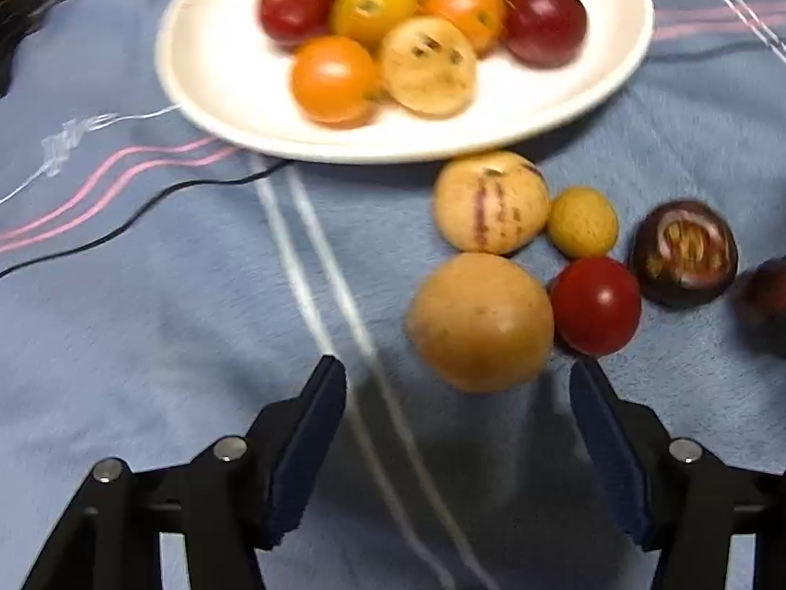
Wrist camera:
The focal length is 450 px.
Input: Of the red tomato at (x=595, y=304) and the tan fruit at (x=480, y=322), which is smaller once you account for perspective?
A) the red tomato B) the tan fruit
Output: A
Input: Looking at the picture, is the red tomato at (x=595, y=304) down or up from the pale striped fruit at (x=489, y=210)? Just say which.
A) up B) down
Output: B
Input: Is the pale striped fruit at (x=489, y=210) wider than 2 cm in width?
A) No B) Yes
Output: B
